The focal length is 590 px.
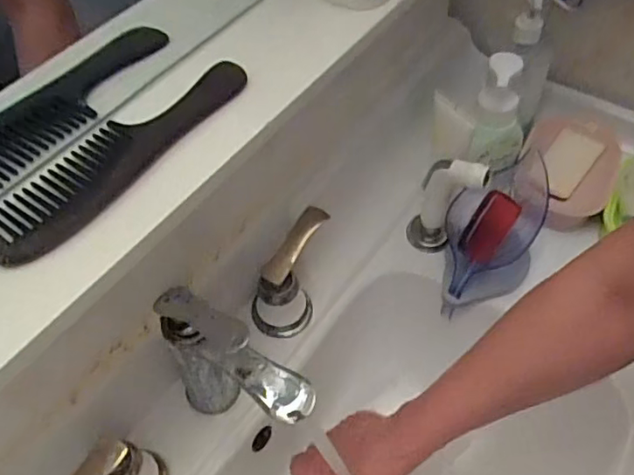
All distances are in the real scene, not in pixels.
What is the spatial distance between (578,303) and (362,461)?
23.3cm

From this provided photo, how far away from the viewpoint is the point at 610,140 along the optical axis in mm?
706

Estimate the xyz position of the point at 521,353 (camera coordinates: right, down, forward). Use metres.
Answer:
(0.151, 0.086, 0.434)

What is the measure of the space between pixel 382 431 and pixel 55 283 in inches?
12.76

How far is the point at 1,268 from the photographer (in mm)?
317

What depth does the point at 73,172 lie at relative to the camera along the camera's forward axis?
352 millimetres

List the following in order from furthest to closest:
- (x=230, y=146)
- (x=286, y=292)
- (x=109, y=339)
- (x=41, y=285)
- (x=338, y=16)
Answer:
(x=286, y=292)
(x=109, y=339)
(x=338, y=16)
(x=230, y=146)
(x=41, y=285)

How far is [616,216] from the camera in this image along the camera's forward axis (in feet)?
2.123

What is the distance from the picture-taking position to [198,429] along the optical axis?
557 mm

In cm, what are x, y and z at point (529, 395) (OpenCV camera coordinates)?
(16.4, 12.2, 45.4)

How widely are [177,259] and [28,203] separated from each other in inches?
8.49

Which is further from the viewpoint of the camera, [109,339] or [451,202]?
[451,202]

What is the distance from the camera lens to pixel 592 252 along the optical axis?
39.8cm

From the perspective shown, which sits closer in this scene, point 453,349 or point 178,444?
point 178,444

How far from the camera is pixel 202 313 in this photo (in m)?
0.433

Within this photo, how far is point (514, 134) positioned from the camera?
66.6cm

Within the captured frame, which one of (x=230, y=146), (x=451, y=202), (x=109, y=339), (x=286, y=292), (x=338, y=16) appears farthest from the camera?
(x=451, y=202)

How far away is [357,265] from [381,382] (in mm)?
134

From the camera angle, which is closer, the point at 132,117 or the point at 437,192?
the point at 132,117

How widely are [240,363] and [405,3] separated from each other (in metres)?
0.309

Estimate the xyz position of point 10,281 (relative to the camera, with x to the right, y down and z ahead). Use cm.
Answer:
(-16.2, 2.3, 31.4)

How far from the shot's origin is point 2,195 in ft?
1.140

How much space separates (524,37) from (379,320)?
0.354 metres
